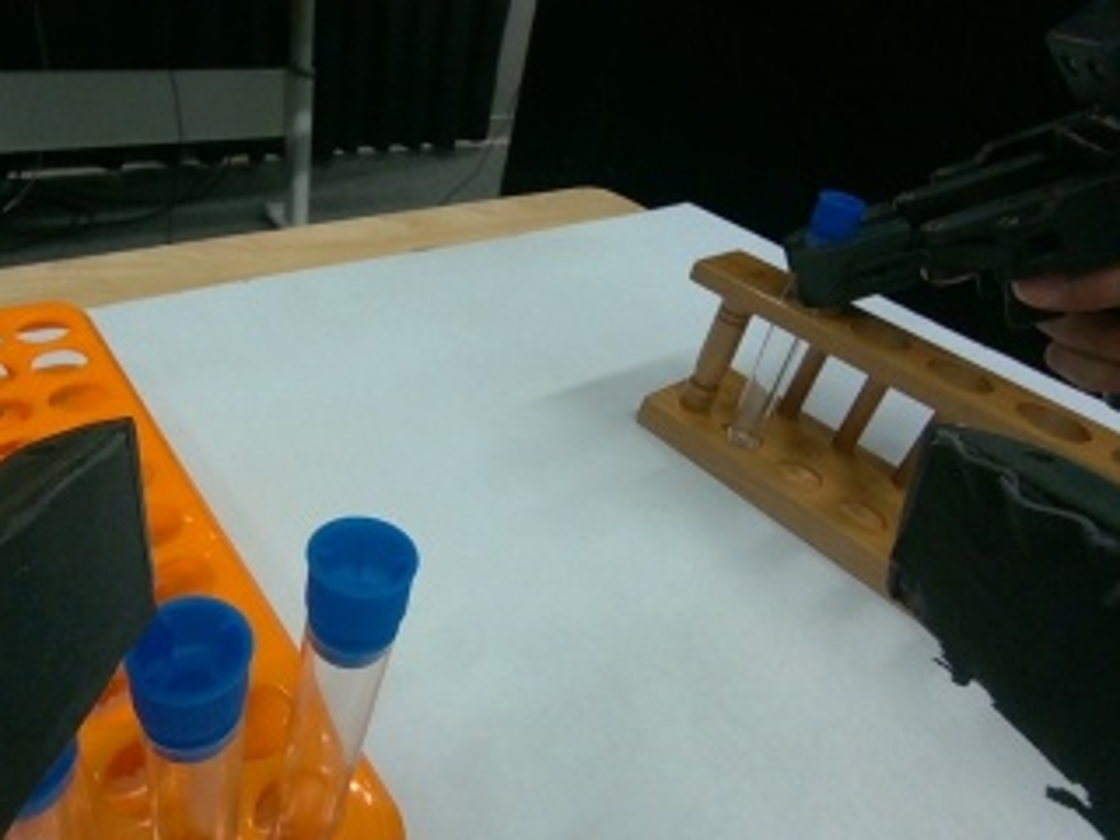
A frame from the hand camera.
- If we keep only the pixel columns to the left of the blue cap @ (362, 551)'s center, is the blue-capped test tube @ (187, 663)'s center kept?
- Yes
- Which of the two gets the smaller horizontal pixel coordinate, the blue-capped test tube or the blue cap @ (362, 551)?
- The blue-capped test tube
